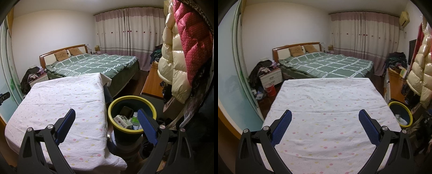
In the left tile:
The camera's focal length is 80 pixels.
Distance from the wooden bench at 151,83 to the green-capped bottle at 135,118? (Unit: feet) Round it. About 2 feet.
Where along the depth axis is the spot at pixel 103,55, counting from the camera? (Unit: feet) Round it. About 8 feet.
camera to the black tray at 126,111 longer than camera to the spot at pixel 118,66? No.
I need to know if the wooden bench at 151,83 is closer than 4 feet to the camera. Yes.
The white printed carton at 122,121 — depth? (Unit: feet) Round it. About 1 foot.
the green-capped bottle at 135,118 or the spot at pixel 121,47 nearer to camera The green-capped bottle at 135,118.
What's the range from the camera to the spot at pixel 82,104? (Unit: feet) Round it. About 1 foot.
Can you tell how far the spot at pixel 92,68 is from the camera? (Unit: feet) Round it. About 4 feet.
